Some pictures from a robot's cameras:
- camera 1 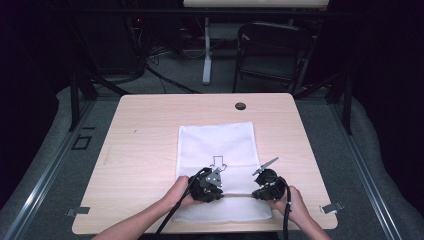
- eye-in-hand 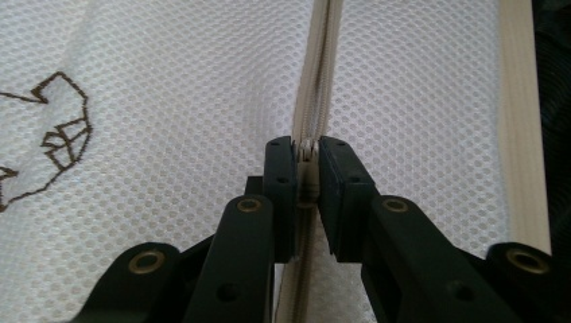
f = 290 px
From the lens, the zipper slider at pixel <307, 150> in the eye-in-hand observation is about 106 mm away.
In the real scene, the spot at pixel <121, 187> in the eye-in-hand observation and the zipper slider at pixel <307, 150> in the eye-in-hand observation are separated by 77 mm, point to point.
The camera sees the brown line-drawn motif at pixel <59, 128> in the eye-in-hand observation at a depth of 124 mm.
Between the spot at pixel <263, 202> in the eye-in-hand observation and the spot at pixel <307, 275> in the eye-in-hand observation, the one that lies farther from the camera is the spot at pixel <307, 275> in the eye-in-hand observation.
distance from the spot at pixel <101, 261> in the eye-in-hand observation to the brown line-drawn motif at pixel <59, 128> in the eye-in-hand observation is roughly 60 mm
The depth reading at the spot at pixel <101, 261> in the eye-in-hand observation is 110 mm.
